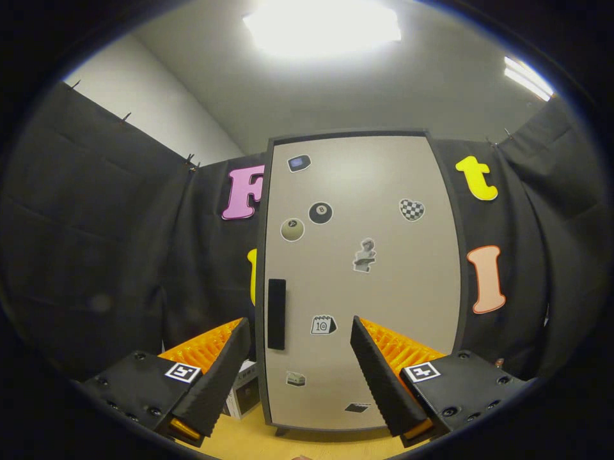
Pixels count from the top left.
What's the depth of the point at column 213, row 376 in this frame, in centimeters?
Somewhere near 6.4 centimeters.
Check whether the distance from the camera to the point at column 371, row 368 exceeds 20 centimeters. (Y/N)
N
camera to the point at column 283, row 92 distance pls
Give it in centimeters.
187.8 centimeters.
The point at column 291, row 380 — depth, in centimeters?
Somewhere near 28.4 centimeters.
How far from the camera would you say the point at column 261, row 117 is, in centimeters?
Approximately 225.0 centimeters.
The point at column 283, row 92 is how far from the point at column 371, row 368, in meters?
It's about 2.612 meters.
